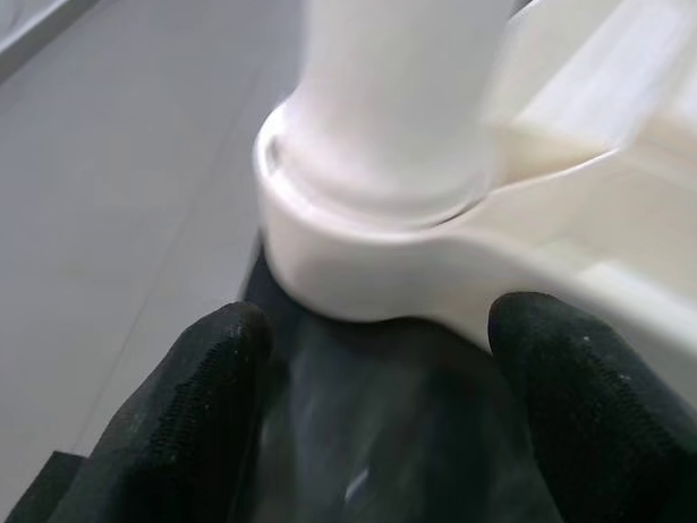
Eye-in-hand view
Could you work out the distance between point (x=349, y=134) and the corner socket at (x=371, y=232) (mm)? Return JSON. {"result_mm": 20}
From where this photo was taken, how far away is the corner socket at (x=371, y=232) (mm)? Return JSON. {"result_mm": 95}
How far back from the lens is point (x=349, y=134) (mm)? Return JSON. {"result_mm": 86}
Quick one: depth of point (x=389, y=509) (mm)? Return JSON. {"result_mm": 102}
